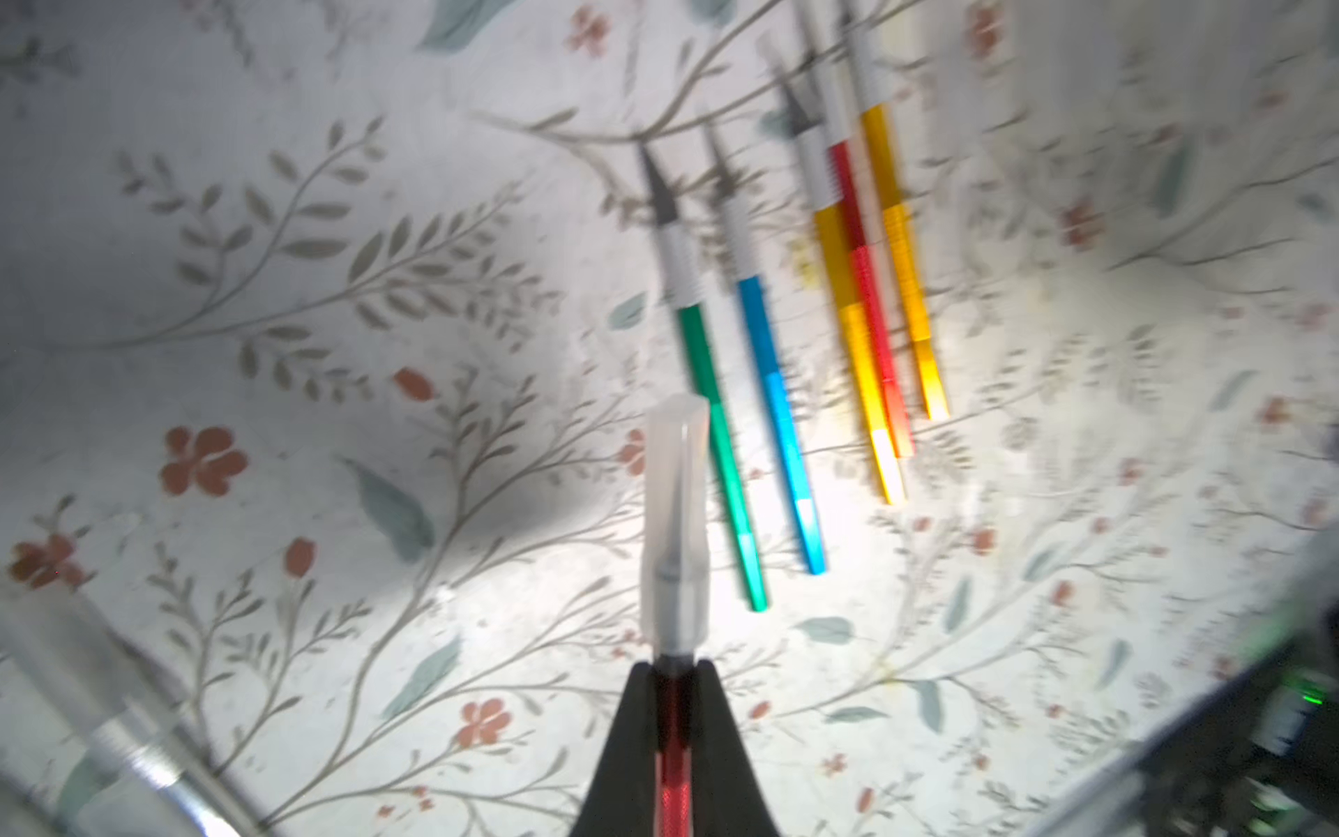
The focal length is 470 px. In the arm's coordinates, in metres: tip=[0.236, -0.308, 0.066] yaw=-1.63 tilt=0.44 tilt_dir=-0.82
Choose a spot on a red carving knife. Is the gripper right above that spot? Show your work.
Red carving knife: pixel (671, 761)
Where the gripper would land: (620, 578)
Error right in the image: about -0.004 m
Error up in the image: about -0.001 m
Image right, in the arm's axes = (cos(yaw), sin(yaw)) = (cos(-1.63), sin(-1.63)) = (-0.059, -0.998)
Image up, in the arm's axes = (-sin(yaw), cos(yaw)) = (0.998, -0.059)
Move = error right * image right + error up * image up = -0.004 * (-0.059, -0.998) + (-0.001) * (0.998, -0.059) = (-0.001, 0.004) m
New position = tip + move = (0.236, -0.308) + (-0.001, 0.004) = (0.235, -0.304) m
Length of the move = sqrt((-0.001)^2 + 0.004^2) = 0.004 m
Lined up (within 0.02 m)? 0.004 < 0.02, so yes
